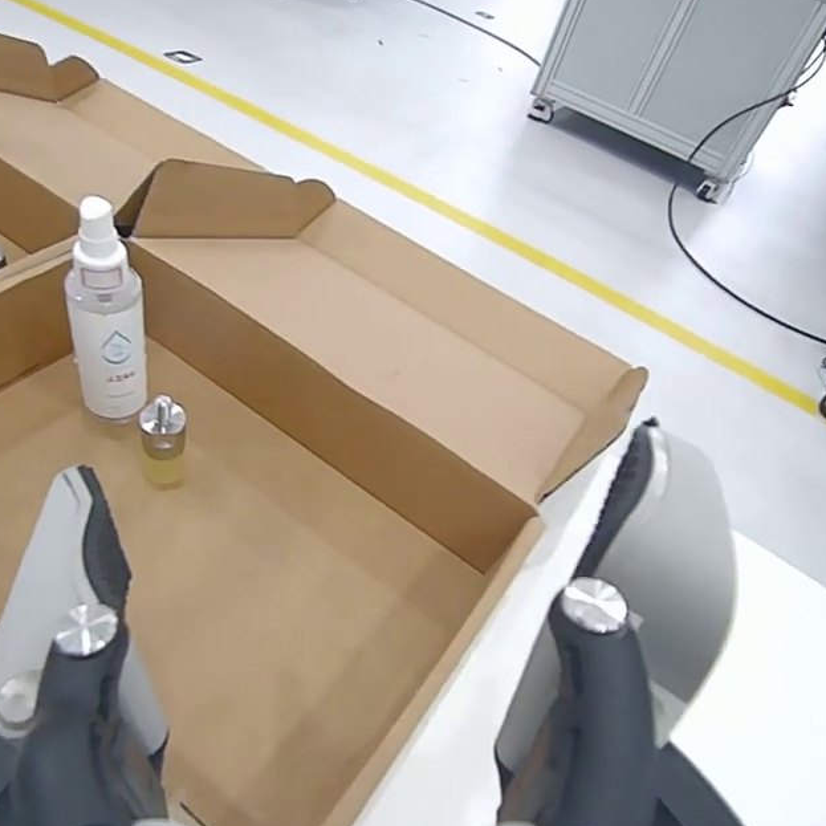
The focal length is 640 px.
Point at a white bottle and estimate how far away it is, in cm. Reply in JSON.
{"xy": [105, 293], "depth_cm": 33.7}
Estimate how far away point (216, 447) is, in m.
0.41
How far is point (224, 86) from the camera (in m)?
2.24
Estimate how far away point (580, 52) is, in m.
2.62
